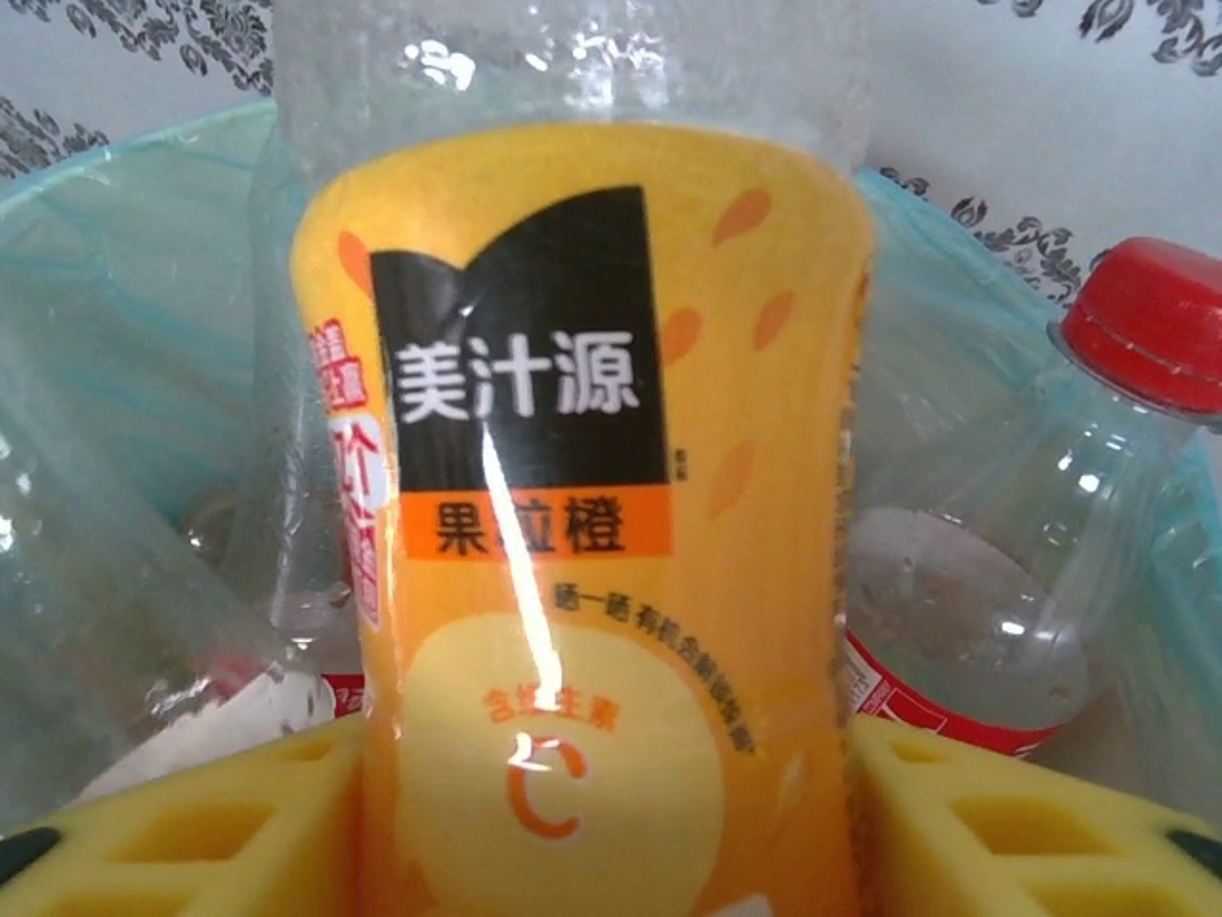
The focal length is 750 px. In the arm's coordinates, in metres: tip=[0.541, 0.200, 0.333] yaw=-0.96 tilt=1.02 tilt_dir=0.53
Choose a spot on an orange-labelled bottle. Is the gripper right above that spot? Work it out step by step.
Orange-labelled bottle: at (592, 497)
Going straight down, the gripper lands at: (616, 750)
Gap right in the picture ≈ -0.008 m
Gap up in the picture ≈ 0.010 m
Picture right, in the arm's axes = (cos(yaw), sin(yaw)) = (cos(-0.96), sin(-0.96)) = (0.574, -0.819)
Picture up, in the arm's axes = (-sin(yaw), cos(yaw)) = (0.819, 0.574)
Move = gap right * picture right + gap up * picture up = -0.008 * (0.574, -0.819) + 0.010 * (0.819, 0.574) = (0.004, 0.012) m
Target = tip + move = (0.541, 0.200) + (0.004, 0.012) = (0.545, 0.212) m
Distance to move = sqrt(0.004^2 + 0.012^2) = 0.013 m
Lined up (within 0.02 m)? 0.013 < 0.02, so yes
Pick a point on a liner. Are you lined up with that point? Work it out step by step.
Liner: at (134, 249)
Going straight down, the gripper lands at: (616, 750)
Gap right in the picture ≈ -0.103 m
Gap up in the picture ≈ 0.109 m
Picture right, in the arm's axes = (cos(yaw), sin(yaw)) = (cos(-0.96), sin(-0.96)) = (0.574, -0.819)
Picture up, in the arm's axes = (-sin(yaw), cos(yaw)) = (0.819, 0.574)
Move = gap right * picture right + gap up * picture up = -0.103 * (0.574, -0.819) + 0.109 * (0.819, 0.574) = (0.030, 0.147) m
Target = tip + move = (0.541, 0.200) + (0.030, 0.147) = (0.571, 0.347) m
Distance to move = sqrt(0.030^2 + 0.147^2) = 0.150 m
Lined up (within 0.02 m)? 0.150 >= 0.02, so no
